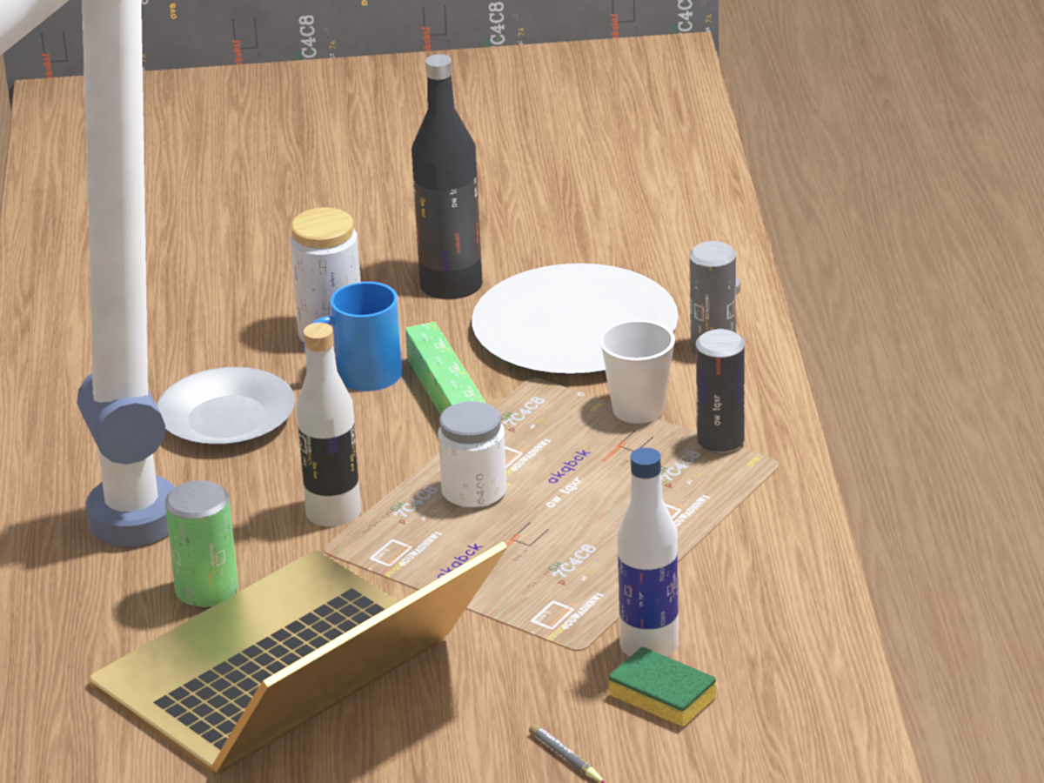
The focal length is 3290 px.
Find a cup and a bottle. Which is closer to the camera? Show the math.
Cup: at (638, 368), depth ≈ 363.2 cm
Bottle: at (647, 563), depth ≈ 326.0 cm
Compare the depths: 326.0 < 363.2
Answer: bottle
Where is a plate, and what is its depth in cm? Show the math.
Position in the image: (565, 314)
Opposite edges: (472, 317), (677, 317)
Size in pixels = 677 - 472 = 205 px
True size ≈ 24.0 cm
Depth = focal length · true size / size in pixels = 3290 · 24.0 / 205 = 385.2 cm
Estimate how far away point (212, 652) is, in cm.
334.7
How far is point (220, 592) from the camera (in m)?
3.42
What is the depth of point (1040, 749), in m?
4.21
